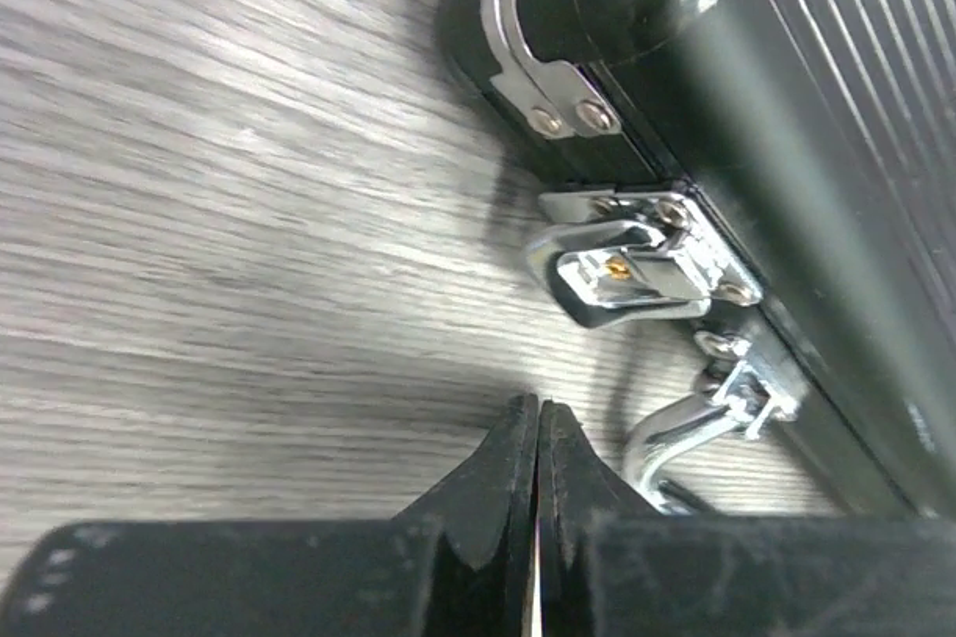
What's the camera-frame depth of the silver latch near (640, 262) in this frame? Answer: 11.9 centimeters
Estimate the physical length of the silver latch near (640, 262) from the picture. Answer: 3.9 centimeters
